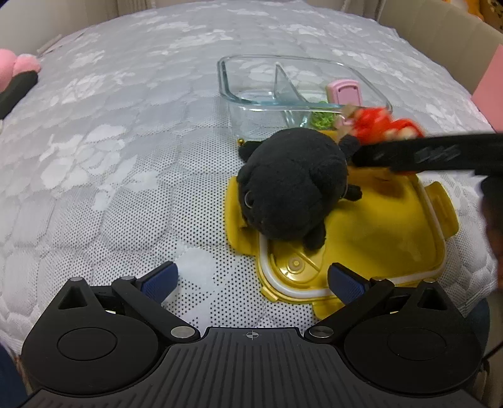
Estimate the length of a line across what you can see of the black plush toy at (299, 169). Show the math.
True size ≈ 7.9 cm
Endpoints: (294, 241), (302, 127)
Size in pixels = √((302 - 294)² + (241 - 127)²) = 114 px
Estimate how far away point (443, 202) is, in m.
0.194
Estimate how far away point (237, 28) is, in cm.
51.0
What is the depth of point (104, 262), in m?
0.165
